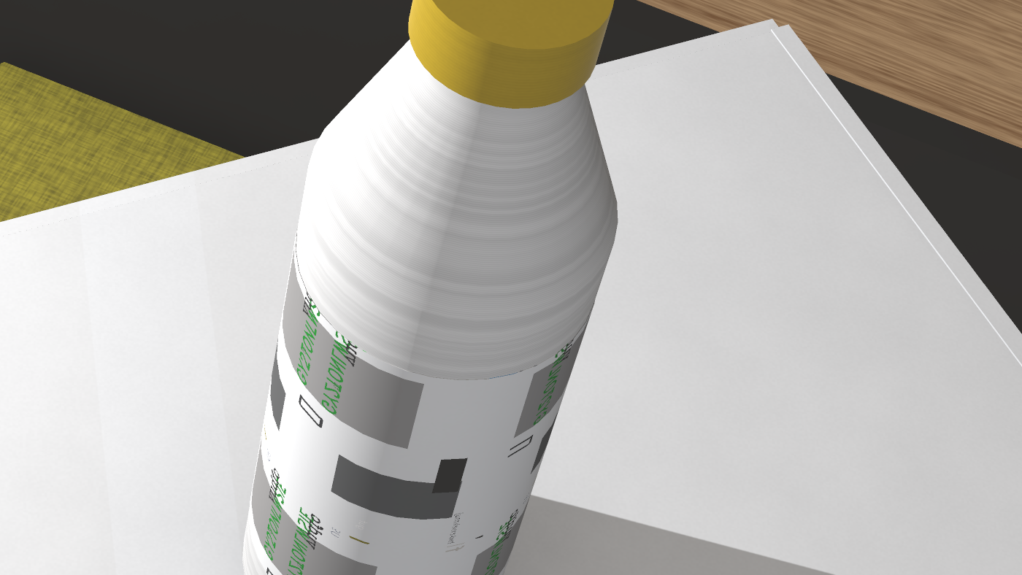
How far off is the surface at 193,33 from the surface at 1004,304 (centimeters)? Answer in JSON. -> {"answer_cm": 42.4}
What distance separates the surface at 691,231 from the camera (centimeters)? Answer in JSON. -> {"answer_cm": 56.4}
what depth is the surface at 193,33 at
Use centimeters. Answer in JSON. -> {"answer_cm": 121.1}
